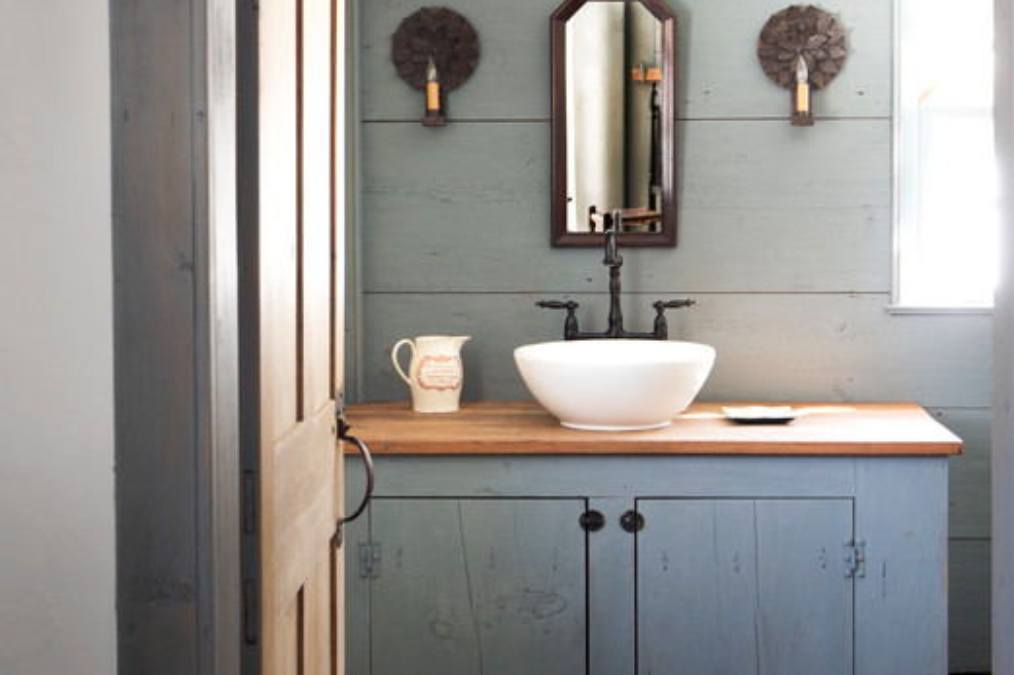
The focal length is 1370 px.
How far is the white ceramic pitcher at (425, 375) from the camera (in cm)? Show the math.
Edge pixels: (391, 362), (462, 362)
Actual size ≈ 17.9 cm
Apparent size = 462 - 391 = 71 px
Depth = focal length * actual size / apparent size = 1370 * 17.9 / 71 = 345.4 cm
